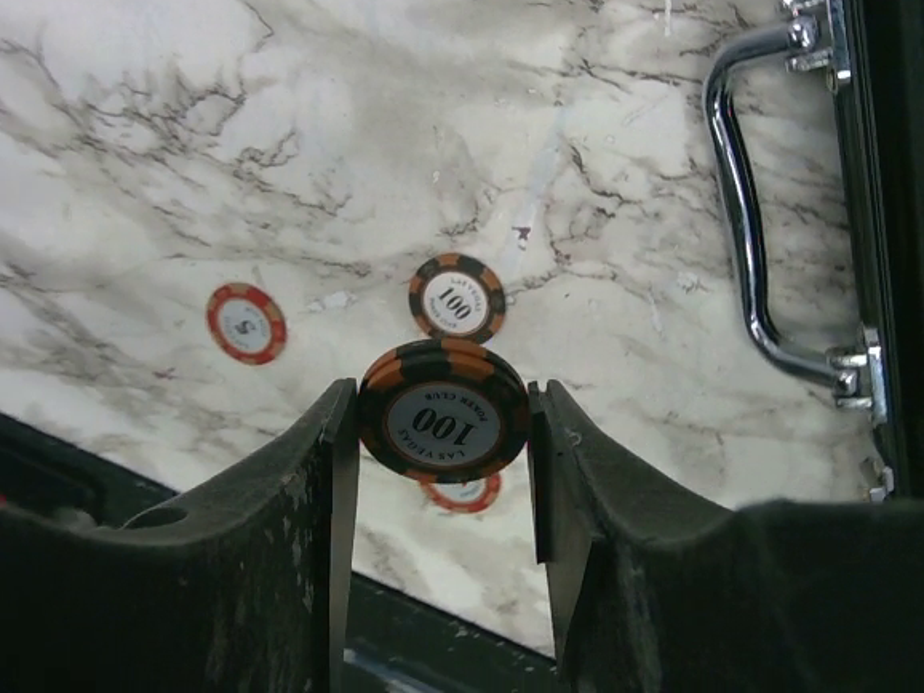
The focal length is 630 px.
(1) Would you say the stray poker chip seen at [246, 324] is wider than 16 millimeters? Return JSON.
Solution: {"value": true}
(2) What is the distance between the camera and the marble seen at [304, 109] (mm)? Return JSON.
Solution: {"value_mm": 237}
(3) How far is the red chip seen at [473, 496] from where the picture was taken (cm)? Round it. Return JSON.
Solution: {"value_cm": 29}
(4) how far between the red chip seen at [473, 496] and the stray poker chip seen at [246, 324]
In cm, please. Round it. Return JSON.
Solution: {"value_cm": 13}
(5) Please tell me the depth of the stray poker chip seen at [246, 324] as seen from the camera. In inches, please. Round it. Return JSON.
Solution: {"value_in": 11}
